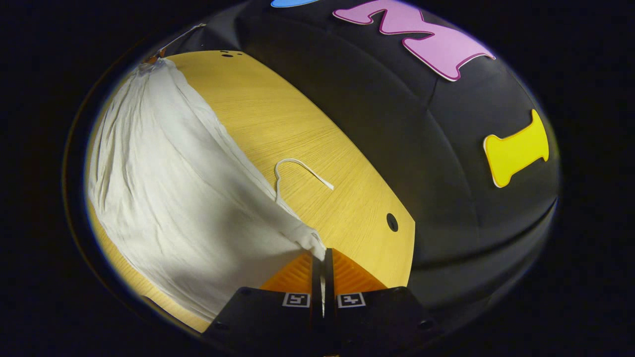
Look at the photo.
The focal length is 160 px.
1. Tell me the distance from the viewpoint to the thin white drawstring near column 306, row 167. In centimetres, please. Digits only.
27.1
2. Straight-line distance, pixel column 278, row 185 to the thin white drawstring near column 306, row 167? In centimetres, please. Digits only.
7.7
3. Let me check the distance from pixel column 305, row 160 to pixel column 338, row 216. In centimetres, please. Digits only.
12.5
